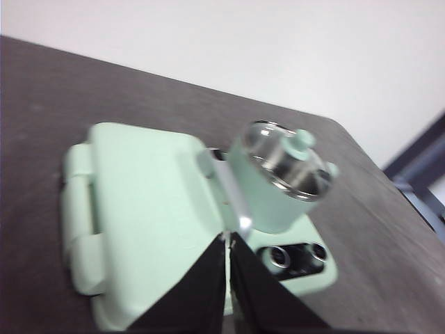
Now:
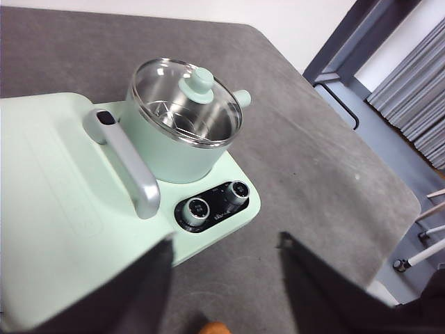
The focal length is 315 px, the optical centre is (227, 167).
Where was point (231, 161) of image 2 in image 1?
[310, 225]
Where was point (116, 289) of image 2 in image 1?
on the gripper
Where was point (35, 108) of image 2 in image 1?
[163, 141]
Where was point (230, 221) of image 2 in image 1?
[304, 281]
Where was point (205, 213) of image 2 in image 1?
[283, 263]
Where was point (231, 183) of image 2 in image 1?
[309, 244]
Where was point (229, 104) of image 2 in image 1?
[318, 170]
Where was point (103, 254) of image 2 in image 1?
hidden
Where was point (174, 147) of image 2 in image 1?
[267, 192]
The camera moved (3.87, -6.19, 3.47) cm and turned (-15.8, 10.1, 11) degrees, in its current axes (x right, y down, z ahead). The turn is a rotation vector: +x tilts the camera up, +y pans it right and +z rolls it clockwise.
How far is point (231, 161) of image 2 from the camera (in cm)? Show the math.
Same point in image 1: (310, 225)
Lens distortion: small
Without the rotation = (310, 225) rotated by (15.8, -10.1, -11) degrees = (253, 126)
Shift in y = 126 − 161 = -35 px
Pixels from centre = 126 − 167 = -41 px
Depth = (focal length × move down − pixels from centre × move ahead) / shift = (315 × (-6.19) − (-41) × 3.47) / (-35) = (-1949.85 − (-142.27)) / (-35) = -1807.58 / (-35) = 51.6 cm
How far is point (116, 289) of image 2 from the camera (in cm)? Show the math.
Same point in image 1: it moves with the camera, so can't triangulate
Estimated depth ≈ 8.3 cm
